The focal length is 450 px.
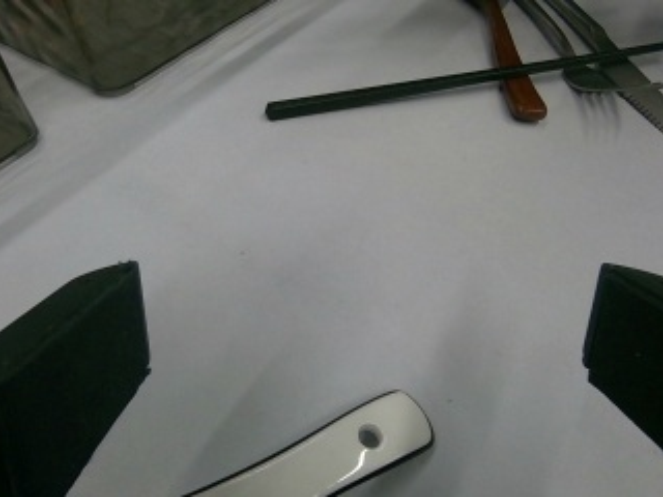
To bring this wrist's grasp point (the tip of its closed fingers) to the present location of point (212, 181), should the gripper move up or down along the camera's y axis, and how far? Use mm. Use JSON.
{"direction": "up", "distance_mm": 34}

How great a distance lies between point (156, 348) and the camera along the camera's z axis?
5.22 inches

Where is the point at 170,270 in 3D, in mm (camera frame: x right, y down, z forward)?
(-54, 7, 149)

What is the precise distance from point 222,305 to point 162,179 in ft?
0.204

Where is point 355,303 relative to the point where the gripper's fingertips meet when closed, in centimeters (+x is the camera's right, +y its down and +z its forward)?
(0.0, 1.1, 3.5)

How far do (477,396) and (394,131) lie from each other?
0.121 meters

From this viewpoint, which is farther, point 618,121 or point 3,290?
point 618,121

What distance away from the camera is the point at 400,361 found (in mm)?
138

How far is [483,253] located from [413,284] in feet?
0.105

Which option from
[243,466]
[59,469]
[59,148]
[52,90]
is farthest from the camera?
[52,90]

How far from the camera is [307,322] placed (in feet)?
0.469

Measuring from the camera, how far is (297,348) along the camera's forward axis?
0.137 meters

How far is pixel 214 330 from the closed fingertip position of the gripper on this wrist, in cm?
5.4

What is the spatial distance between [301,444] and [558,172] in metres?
0.161

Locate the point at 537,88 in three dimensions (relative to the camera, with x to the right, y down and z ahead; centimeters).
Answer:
(10.8, -8.4, 23.6)

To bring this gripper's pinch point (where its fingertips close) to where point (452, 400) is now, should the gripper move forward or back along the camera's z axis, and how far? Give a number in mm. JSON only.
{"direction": "forward", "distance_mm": 19}

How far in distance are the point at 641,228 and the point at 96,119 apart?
23.1 centimetres

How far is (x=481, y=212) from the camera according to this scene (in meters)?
0.180

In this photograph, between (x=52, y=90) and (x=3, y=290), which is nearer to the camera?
(x=3, y=290)

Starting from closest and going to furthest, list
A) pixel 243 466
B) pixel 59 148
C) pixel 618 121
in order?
pixel 243 466 < pixel 59 148 < pixel 618 121

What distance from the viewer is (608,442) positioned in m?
0.130

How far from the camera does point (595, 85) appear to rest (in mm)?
235

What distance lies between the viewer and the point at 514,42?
0.247 meters

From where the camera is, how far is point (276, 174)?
180mm

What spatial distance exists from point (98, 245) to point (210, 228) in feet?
0.124

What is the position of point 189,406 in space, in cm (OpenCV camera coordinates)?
(-3.9, 4.4, 12.4)

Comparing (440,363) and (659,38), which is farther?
(659,38)
